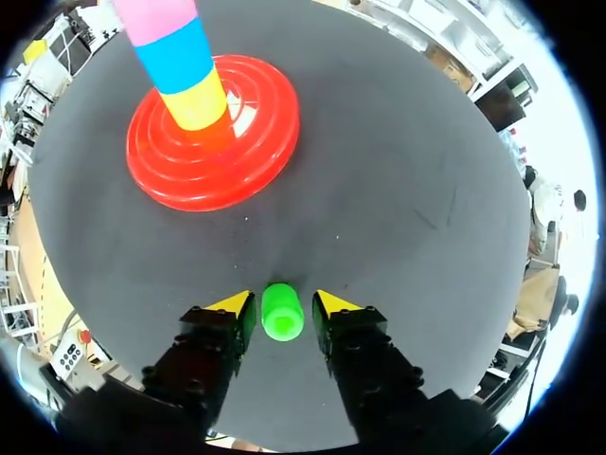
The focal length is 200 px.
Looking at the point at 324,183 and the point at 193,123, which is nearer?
the point at 193,123

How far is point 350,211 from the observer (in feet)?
0.542

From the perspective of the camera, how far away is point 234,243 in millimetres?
154

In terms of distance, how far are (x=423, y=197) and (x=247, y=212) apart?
17.4 cm

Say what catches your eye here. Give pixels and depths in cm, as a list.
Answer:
- green cylinder (282,311): 10.0 cm

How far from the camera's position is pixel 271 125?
145 mm

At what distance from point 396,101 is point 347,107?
0.243 ft

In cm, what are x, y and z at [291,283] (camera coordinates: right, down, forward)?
(0.0, 5.0, 15.4)

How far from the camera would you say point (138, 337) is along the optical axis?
5.28 inches

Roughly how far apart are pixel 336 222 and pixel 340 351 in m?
0.113

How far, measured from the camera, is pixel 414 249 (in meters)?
0.167

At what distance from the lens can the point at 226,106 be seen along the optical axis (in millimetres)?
143

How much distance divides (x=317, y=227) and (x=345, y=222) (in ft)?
0.079

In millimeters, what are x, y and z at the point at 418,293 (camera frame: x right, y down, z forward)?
(128, 72, 162)

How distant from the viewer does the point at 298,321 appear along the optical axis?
0.329ft

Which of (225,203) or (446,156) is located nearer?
(225,203)

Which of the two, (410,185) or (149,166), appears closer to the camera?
(149,166)

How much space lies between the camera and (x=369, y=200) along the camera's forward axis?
0.168 metres
